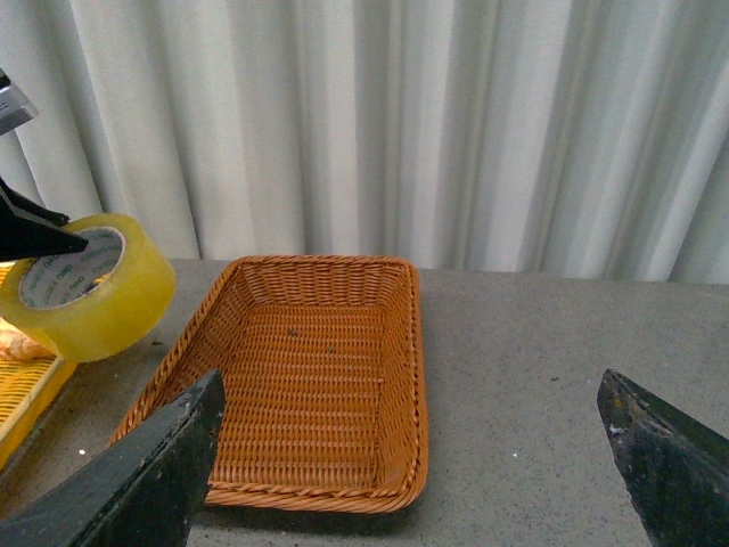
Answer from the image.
quick q: the brown basket located at column 309, row 498 farther from cam than the point at column 498, row 463?
no
For the point at column 308, row 340 and the tape located at column 98, row 299, whose distance to the camera is larger?
the point at column 308, row 340
Tell me the distance from the viewpoint to the point at column 84, row 457. (Unit: cm)
41.5 cm
